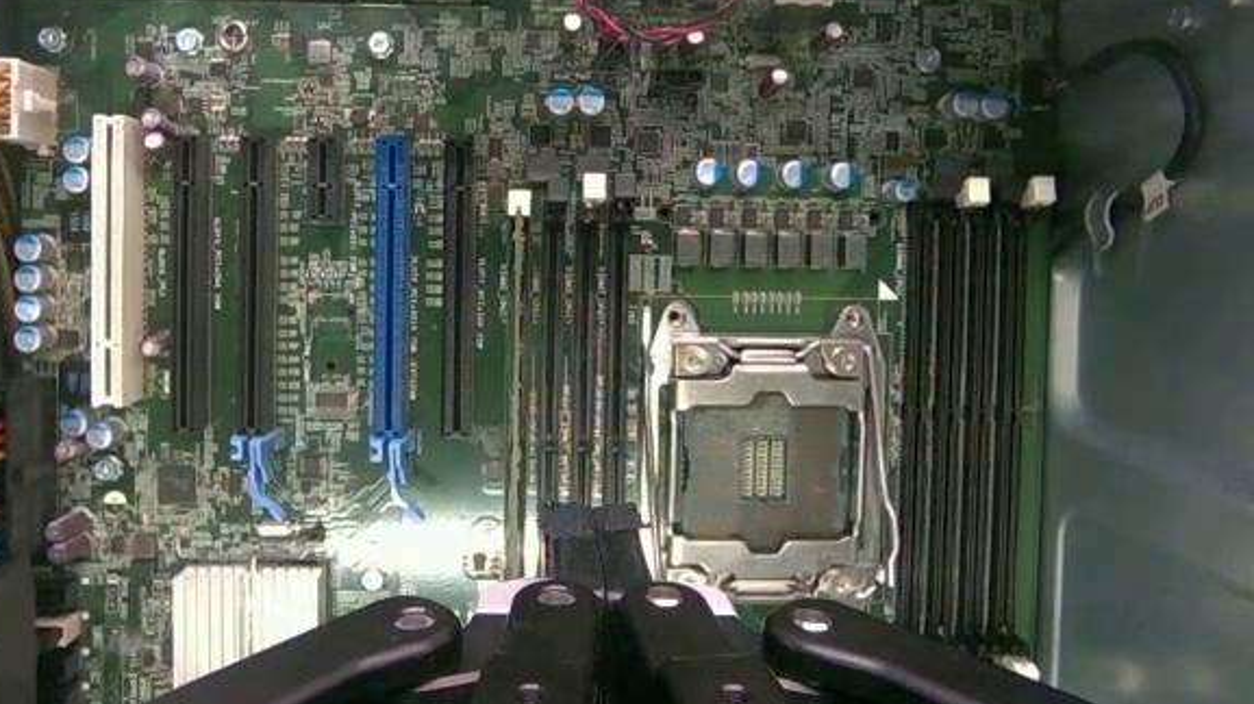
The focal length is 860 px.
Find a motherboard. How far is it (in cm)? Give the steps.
Location: (396, 283)
Endpoints: (27, 362), (1043, 311)
Size in pixels = sqrt((1043 - 27)^2 + (362 - 311)^2) = 1017 px
True size ≈ 32.1 cm
Depth = focal length * true size / size in pixels = 860 * 32.1 / 1017 = 27.1 cm
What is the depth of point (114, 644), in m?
0.267
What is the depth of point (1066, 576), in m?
0.266
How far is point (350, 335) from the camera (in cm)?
26.7
